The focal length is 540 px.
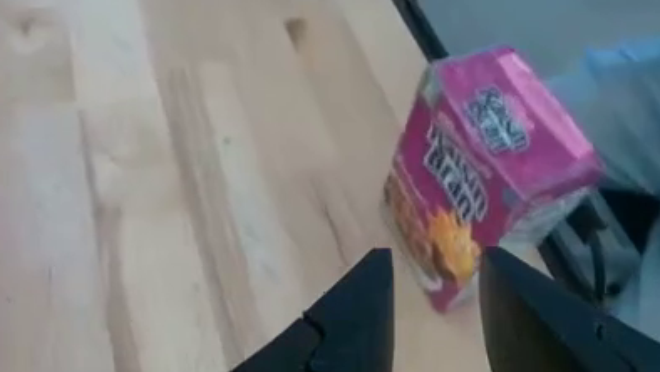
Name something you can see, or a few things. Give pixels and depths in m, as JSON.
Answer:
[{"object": "pink cereal box", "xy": [486, 175], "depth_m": 0.197}]

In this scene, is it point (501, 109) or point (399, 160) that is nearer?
point (501, 109)

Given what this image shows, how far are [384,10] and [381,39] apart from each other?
34 mm

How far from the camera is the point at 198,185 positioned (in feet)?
1.03

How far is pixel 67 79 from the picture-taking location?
34.8 centimetres

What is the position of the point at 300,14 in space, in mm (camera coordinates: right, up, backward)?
(-21, 128, -403)

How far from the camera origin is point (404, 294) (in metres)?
0.29

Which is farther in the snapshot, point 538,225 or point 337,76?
point 337,76

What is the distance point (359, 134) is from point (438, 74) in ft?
0.44

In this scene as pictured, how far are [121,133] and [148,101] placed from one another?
0.03 meters

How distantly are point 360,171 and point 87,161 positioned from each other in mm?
155

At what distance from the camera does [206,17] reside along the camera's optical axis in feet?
1.28

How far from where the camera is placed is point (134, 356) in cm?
26.1

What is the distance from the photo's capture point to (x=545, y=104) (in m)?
0.20

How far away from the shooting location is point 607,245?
299mm

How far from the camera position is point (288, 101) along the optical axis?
356 mm

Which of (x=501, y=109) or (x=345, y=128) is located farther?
(x=345, y=128)

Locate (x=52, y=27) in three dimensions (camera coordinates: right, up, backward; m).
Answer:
(-0.181, 0.104, -0.371)
